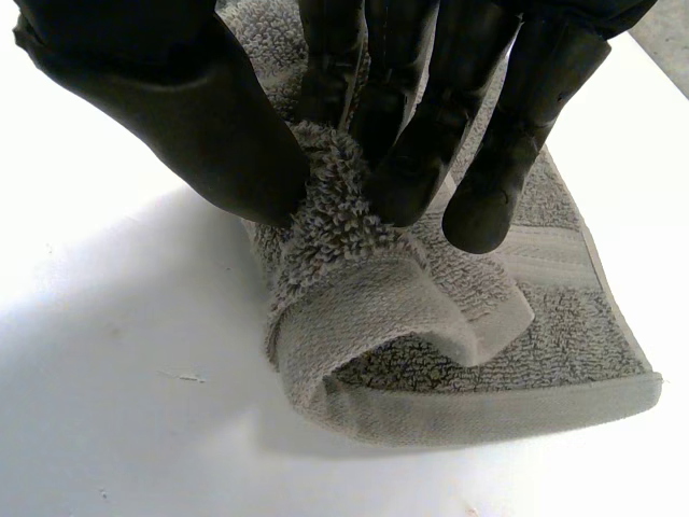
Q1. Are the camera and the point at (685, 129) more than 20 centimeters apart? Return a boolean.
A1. True

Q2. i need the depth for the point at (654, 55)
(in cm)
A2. 57.1 centimeters.

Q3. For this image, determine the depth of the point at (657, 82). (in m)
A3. 0.524 meters.

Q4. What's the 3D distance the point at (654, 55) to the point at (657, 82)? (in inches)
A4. 3.1 inches.

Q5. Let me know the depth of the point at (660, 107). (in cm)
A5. 49.9 centimeters.

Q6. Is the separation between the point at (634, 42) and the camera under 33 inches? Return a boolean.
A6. True

